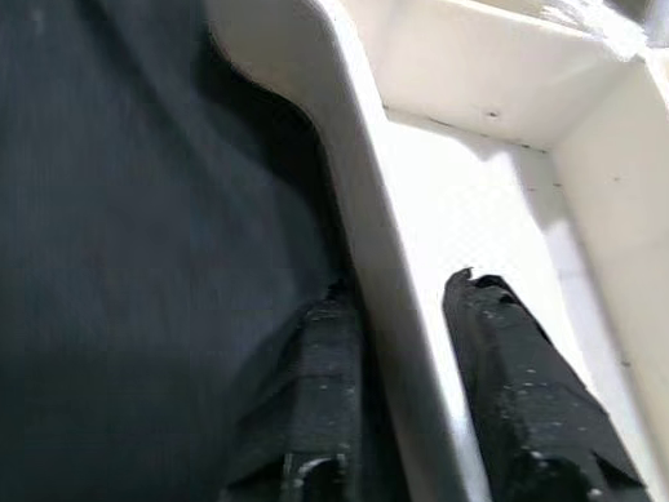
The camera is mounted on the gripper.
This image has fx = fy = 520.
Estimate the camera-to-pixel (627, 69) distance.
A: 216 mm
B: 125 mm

B

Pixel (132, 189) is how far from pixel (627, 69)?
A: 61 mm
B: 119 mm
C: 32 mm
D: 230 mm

B

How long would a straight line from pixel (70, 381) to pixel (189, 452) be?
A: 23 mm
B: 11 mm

A

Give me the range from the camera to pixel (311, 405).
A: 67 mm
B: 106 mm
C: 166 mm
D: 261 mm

A

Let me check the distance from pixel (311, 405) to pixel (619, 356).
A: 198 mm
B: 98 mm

B

